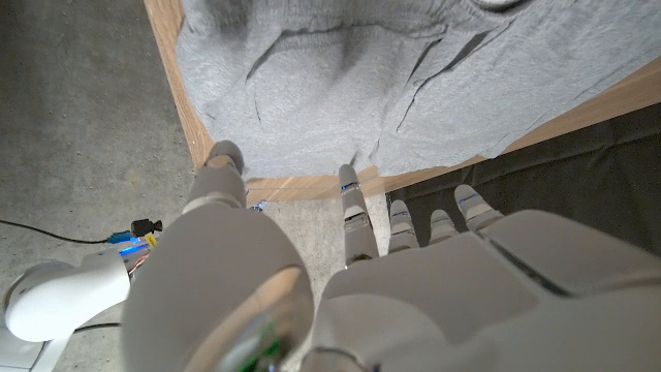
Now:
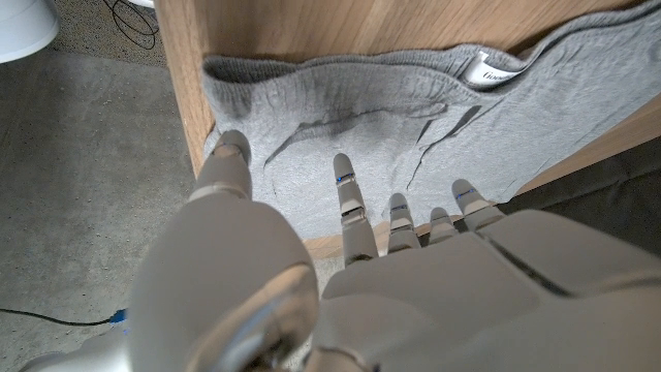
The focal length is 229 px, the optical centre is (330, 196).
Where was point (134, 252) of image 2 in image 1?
[119, 175]
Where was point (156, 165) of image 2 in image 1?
[136, 85]
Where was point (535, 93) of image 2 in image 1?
[546, 26]
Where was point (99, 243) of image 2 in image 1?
[81, 162]
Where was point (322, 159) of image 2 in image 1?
[309, 81]
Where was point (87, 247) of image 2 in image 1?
[68, 165]
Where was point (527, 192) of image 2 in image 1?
[516, 150]
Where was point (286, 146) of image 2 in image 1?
[268, 56]
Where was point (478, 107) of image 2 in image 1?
[482, 37]
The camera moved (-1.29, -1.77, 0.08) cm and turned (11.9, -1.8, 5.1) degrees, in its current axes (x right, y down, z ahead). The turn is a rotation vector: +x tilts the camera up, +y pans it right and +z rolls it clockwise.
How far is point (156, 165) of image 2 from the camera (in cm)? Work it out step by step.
Match in image 1: (136, 85)
Lens distortion: small, but non-square pixels can throw off triangulation
Depth by eye ≈ 103.7 cm
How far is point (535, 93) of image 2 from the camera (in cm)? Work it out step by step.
Match in image 1: (546, 26)
Lens distortion: small, but non-square pixels can throw off triangulation
Depth by eye ≈ 20.2 cm
